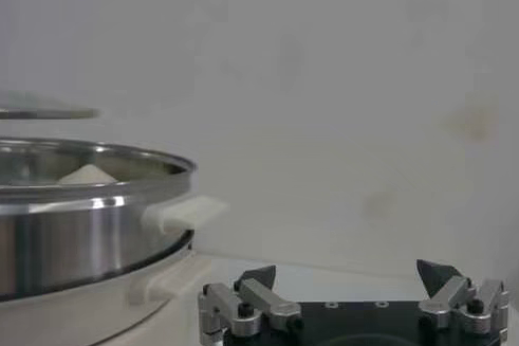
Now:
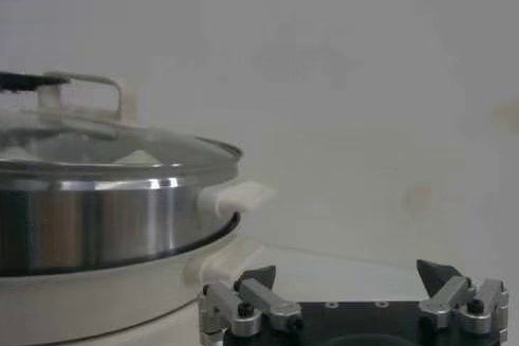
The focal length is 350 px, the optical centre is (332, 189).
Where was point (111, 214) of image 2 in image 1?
[48, 236]
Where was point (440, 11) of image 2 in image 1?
[399, 22]
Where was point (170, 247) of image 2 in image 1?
[117, 266]
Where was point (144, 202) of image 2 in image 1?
[86, 223]
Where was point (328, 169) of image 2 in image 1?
[293, 178]
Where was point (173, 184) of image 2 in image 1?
[119, 203]
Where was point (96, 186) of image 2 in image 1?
[31, 209]
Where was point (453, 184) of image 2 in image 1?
[417, 191]
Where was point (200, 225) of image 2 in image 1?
[148, 243]
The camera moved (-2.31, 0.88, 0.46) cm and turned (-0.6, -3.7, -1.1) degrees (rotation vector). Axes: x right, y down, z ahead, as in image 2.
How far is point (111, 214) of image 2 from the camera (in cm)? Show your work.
Match in image 1: (48, 236)
Lens distortion: small
Without the rotation = (48, 236) rotated by (0.6, 3.7, 1.1) degrees = (83, 225)
Disparity in x = 83 - 111 = -28 px
Pixels from centre = 83 - 332 = -249 px
Depth = (focal length × move right - pixels from centre × move ahead) / disparity = (350 × (-2.31) - (-249) × 0.46) / (-28) = (-808.5 - (-114.54)) / (-28) = -693.96 / (-28) = 24.8 cm
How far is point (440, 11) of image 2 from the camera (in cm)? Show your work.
Match in image 1: (399, 22)
Lens distortion: small
Without the rotation = (399, 22) rotated by (0.6, 3.7, 1.1) degrees = (426, 16)
Disparity in x = 426 - 440 = -14 px
Pixels from centre = 426 - 332 = 94 px
Depth = (focal length × move right - pixels from centre × move ahead) / disparity = (350 × (-2.31) - 94 × 0.46) / (-14) = (-808.5 - 43.24) / (-14) = -851.74 / (-14) = 60.8 cm
